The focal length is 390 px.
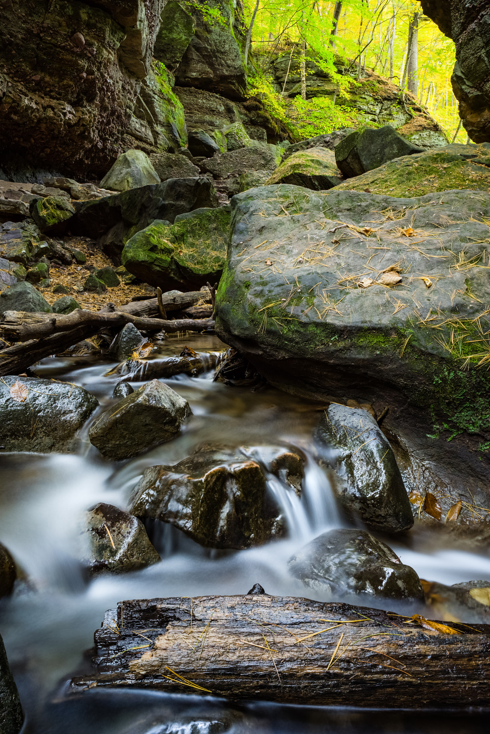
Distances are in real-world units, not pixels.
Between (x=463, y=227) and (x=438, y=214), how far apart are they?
413mm

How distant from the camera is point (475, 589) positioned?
2179mm

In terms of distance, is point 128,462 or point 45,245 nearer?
point 128,462

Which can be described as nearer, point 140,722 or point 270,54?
point 140,722

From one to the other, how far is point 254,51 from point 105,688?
25810 mm

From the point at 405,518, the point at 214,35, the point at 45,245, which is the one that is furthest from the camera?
the point at 214,35

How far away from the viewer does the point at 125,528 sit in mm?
2455

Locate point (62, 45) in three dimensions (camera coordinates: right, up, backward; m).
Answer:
(-4.47, 7.89, -9.06)

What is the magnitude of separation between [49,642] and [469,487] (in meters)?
2.82

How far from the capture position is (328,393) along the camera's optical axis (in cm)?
370

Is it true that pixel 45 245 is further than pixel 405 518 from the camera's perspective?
Yes

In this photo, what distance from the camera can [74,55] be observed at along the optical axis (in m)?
9.33

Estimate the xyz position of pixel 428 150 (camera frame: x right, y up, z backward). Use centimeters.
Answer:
(343, 406, -721)

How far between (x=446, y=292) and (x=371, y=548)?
2.06 m

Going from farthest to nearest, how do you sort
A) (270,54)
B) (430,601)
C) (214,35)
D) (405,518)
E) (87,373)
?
1. (270,54)
2. (214,35)
3. (87,373)
4. (405,518)
5. (430,601)

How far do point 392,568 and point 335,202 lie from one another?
409 cm

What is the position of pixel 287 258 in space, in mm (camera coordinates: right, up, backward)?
(429, 1107, -3924)

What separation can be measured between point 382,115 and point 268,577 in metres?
21.3

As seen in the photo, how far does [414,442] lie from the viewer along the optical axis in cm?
313

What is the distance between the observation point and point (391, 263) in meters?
3.60

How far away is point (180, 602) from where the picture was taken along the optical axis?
1883mm

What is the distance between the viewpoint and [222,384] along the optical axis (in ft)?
15.4

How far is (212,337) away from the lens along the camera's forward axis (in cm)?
688
